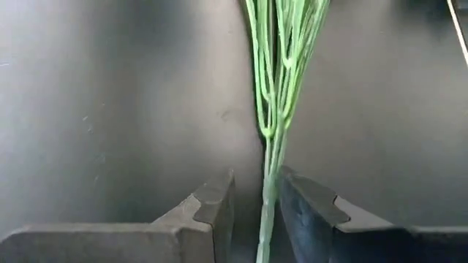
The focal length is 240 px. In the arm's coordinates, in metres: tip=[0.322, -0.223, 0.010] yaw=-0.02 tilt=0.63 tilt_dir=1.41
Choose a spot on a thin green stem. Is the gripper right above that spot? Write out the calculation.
Thin green stem: at (267, 158)
Going straight down, the gripper lands at: (254, 177)
Offset right in the image ≈ 0.006 m
Offset up in the image ≈ 0.009 m
Image right, in the arm's axes = (cos(yaw), sin(yaw)) = (cos(-0.02), sin(-0.02)) = (1.000, -0.020)
Image up, in the arm's axes = (-sin(yaw), cos(yaw)) = (0.020, 1.000)
Move = offset right · image right + offset up · image up = 0.006 · (1.000, -0.020) + 0.009 · (0.020, 1.000) = (0.006, 0.009) m
Goal = tip + move = (0.322, -0.223) + (0.006, 0.009) = (0.328, -0.214) m
Distance to move = √(0.006² + 0.009²) = 0.011 m
Lined up (within 0.02 m)? 0.011 < 0.02, so yes
